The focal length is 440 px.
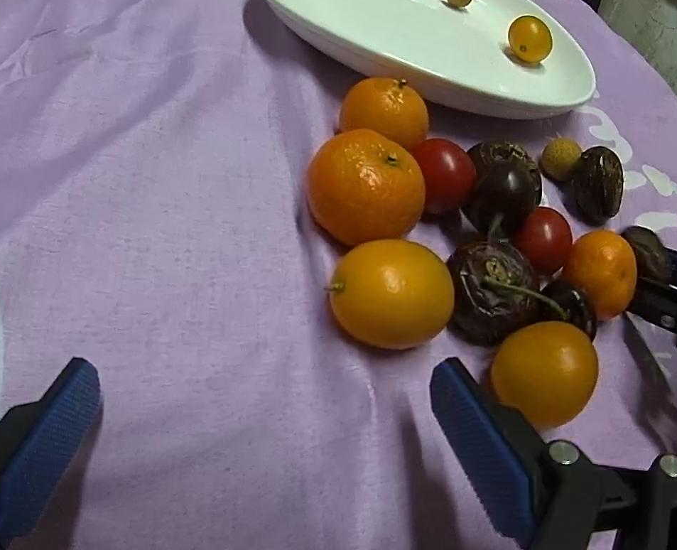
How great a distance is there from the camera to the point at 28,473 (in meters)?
0.062

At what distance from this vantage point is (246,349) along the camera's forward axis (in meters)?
0.134

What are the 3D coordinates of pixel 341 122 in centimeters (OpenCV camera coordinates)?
(0.3, -6.7, 18.5)

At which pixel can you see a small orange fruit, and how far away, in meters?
(530, 38), 0.266 meters

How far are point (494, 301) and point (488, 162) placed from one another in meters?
0.067

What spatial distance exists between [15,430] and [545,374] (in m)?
0.142

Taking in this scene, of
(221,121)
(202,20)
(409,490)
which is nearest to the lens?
(409,490)

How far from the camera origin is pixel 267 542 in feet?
0.333

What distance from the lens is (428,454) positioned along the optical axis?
0.128m

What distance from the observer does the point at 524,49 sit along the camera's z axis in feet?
0.893

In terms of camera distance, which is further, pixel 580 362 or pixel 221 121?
pixel 221 121

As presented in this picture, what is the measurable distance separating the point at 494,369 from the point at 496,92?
13.2 cm

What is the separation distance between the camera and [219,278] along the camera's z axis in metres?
0.144

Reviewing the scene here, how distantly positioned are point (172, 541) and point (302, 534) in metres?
0.035

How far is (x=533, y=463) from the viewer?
0.239 ft

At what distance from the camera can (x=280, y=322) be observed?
0.464 ft

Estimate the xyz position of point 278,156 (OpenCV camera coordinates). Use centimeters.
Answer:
(-2.5, -5.0, 18.0)

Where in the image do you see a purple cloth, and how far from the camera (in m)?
[121,109], 0.177 m

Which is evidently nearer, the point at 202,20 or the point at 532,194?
the point at 532,194
